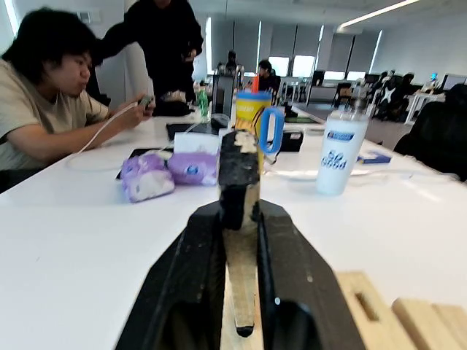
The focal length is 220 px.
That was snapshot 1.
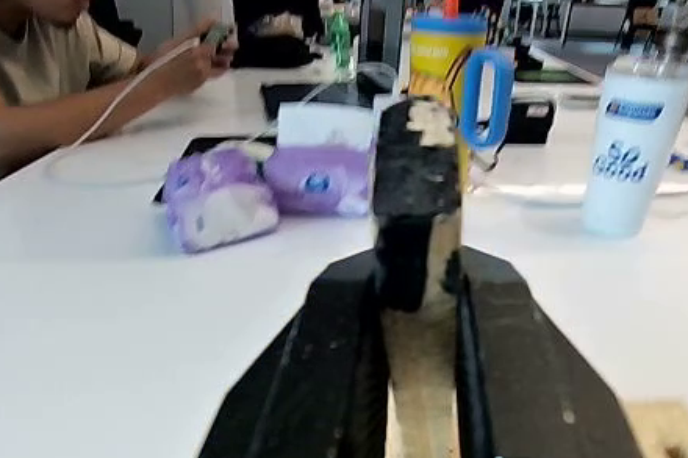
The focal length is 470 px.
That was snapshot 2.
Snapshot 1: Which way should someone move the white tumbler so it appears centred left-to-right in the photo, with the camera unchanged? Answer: left
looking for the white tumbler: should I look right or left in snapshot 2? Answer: right
